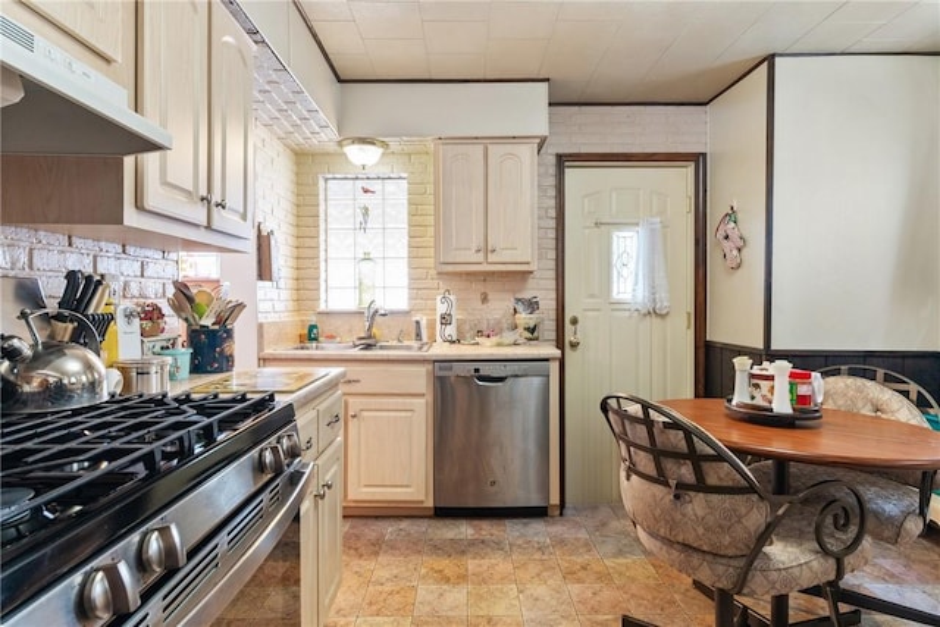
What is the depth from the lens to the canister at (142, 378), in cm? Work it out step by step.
Opposite edges: (113, 366), (170, 366)
Actual span across the view ≈ 15.5 cm
Span in pixels = 170 − 113 = 57 px
Focal length ≈ 500 px
Depth = focal length × actual span / span in pixels = 500 × 15.5 / 57 = 136.0 cm
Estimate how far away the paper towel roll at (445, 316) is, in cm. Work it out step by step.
Opposite edges: (447, 289), (447, 342)
Actual span across the view ≈ 34.1 cm
Span in pixels = 342 − 289 = 53 px
Depth = focal length × actual span / span in pixels = 500 × 34.1 / 53 = 321.7 cm
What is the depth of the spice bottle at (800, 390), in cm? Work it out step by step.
Opposite edges: (801, 369), (802, 408)
Actual span across the view ≈ 13.4 cm
Span in pixels = √((802 − 801)² + (408 − 369)²) = 39 px
Depth = focal length × actual span / span in pixels = 500 × 13.4 / 39 = 171.8 cm
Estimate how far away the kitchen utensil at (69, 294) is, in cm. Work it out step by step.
Opposite edges: (77, 270), (66, 312)
Actual span across the view ≈ 11.1 cm
Span in pixels = √((77 − 66)² + (312 − 270)²) = 43 px
Depth = focal length × actual span / span in pixels = 500 × 11.1 / 43 = 129.1 cm
